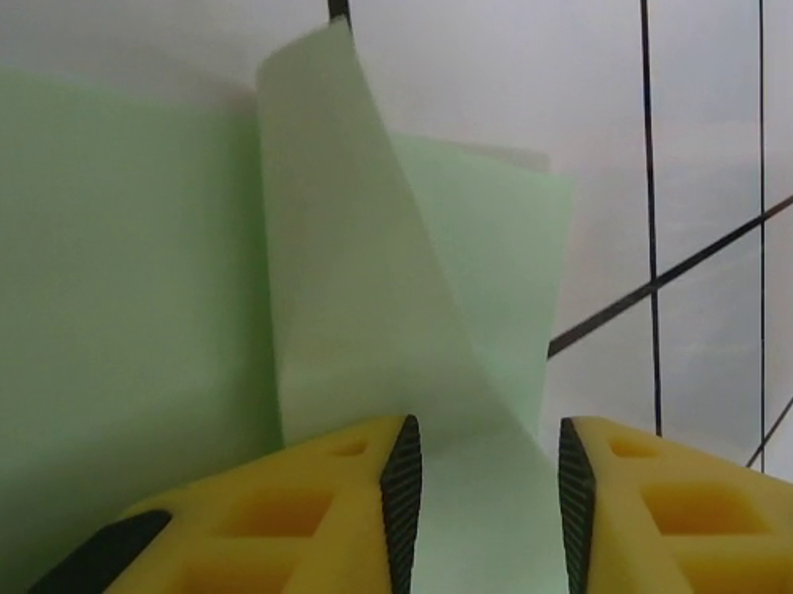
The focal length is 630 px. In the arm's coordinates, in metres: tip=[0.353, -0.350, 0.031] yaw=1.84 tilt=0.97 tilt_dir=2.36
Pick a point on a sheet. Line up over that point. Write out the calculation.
Sheet: at (120, 292)
Spot straight below the gripper: (400, 416)
Offset right in the picture: about -0.044 m
Offset up in the picture: about 0.027 m
Picture right, in the arm's axes = (cos(yaw), sin(yaw)) = (cos(1.84), sin(1.84)) = (-0.266, 0.964)
Picture up, in the arm's axes = (-sin(yaw), cos(yaw)) = (-0.964, -0.266)
Move = offset right * picture right + offset up * picture up = -0.044 * (-0.266, 0.964) + 0.027 * (-0.964, -0.266) = (-0.014, -0.050) m
New position = tip + move = (0.353, -0.350) + (-0.014, -0.050) = (0.339, -0.400) m
Length of the move = sqrt((-0.014)^2 + (-0.050)^2) = 0.052 m
Lined up already (within 0.02 m)? 0.052 >= 0.02, so no
